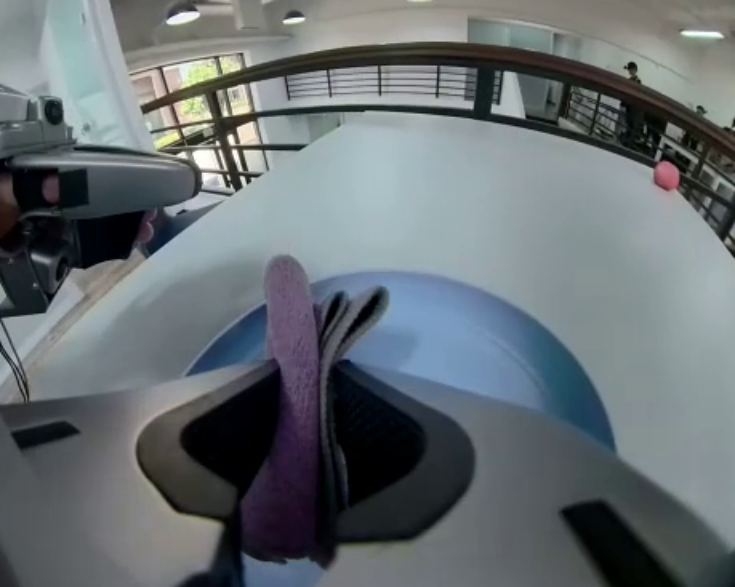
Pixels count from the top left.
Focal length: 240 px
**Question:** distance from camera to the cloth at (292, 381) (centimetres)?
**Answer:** Its depth is about 9.8 cm.

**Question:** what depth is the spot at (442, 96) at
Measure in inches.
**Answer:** Roughly 193.2 in.

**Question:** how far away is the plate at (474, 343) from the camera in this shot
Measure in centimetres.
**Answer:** Roughly 17.8 cm.

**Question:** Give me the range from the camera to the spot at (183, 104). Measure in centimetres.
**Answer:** Around 357.2 cm.

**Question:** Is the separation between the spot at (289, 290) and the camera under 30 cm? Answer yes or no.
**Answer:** yes

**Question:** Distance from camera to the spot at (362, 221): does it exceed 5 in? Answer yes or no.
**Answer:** yes

